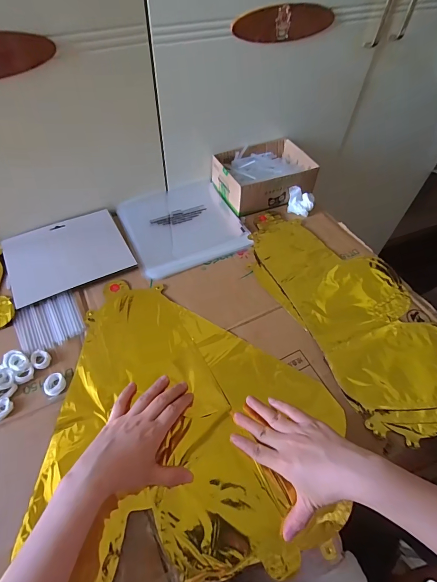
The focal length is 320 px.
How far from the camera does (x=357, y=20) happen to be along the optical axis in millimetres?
625

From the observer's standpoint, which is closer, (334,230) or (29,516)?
(29,516)

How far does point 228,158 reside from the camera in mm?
681

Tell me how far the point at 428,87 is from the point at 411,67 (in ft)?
0.33

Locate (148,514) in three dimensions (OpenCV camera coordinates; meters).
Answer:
(-0.078, 0.249, 0.357)

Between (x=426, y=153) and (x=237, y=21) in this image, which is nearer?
(x=237, y=21)

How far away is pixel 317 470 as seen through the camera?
340mm

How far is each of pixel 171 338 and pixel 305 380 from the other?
0.20 metres

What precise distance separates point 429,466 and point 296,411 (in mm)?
584

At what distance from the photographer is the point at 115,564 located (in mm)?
331

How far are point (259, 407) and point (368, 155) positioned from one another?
1314mm

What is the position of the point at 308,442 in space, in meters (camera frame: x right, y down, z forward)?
(0.101, 0.170, 0.361)

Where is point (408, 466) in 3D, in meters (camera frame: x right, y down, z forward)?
(0.453, 0.417, 0.764)

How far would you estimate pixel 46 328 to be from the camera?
48.3 cm

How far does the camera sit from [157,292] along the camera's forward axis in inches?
20.89

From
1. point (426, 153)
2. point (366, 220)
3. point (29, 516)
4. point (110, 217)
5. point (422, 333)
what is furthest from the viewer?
point (366, 220)

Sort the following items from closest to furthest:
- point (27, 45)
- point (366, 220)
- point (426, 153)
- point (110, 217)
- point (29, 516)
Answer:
1. point (29, 516)
2. point (27, 45)
3. point (110, 217)
4. point (426, 153)
5. point (366, 220)

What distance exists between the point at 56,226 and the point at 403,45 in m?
1.32

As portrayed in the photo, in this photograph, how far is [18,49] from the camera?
41.5 centimetres

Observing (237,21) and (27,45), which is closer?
(27,45)

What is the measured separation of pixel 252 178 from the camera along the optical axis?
632mm

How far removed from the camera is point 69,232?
597 millimetres

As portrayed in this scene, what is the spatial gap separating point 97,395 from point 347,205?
1.40 metres
